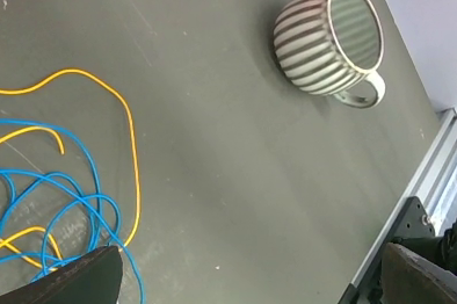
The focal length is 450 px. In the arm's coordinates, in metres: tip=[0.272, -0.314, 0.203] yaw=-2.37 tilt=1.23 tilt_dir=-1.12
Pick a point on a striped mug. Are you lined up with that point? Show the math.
Striped mug: pixel (327, 35)
Where the gripper would land if lowered vertically: (58, 280)
Error right in the picture ≈ 0.184 m
Error up in the picture ≈ 0.213 m
Picture right, in the arm's axes = (cos(yaw), sin(yaw)) = (cos(-2.37), sin(-2.37)) = (-0.717, -0.697)
Picture up, in the arm's axes = (-sin(yaw), cos(yaw)) = (0.697, -0.717)
Move = error right * picture right + error up * picture up = 0.184 * (-0.717, -0.697) + 0.213 * (0.697, -0.717) = (0.017, -0.281) m
Target = tip + move = (0.272, -0.314) + (0.017, -0.281) = (0.289, -0.595) m
Distance to move = sqrt(0.017^2 + (-0.281)^2) = 0.282 m
Lined up (within 0.02 m)? 0.282 >= 0.02, so no
